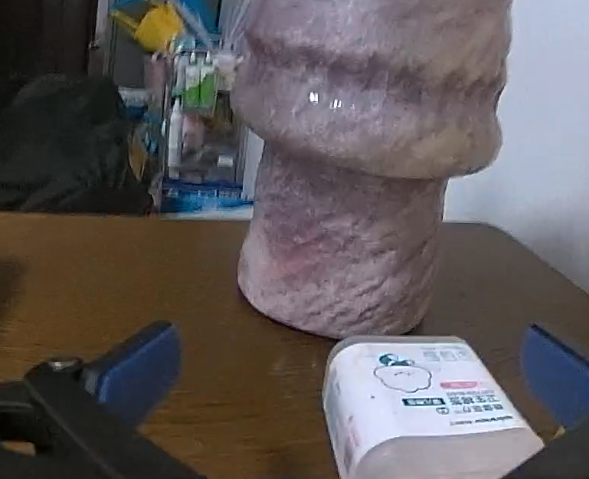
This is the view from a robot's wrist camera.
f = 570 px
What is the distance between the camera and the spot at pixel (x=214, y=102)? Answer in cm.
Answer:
166.9
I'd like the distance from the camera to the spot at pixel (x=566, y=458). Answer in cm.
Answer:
6.2
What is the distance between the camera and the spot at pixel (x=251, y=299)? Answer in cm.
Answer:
30.1
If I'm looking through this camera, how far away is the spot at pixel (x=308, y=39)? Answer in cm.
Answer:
22.1
